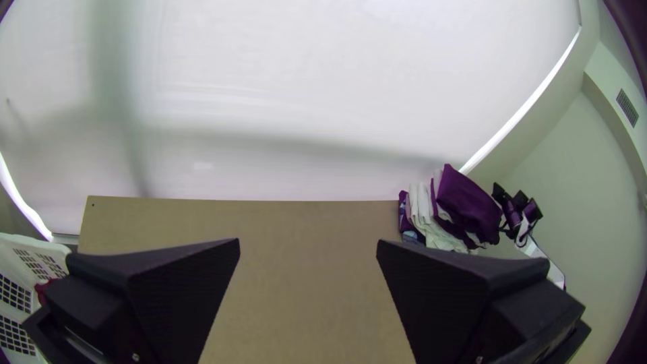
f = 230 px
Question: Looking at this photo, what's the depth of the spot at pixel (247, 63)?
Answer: 0.342 m

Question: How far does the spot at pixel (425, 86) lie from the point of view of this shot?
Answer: 0.477 m

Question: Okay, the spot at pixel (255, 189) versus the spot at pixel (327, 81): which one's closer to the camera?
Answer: the spot at pixel (327, 81)

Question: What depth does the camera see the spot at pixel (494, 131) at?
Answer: 0.759 m

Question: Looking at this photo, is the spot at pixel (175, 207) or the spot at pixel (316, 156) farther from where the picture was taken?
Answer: the spot at pixel (316, 156)

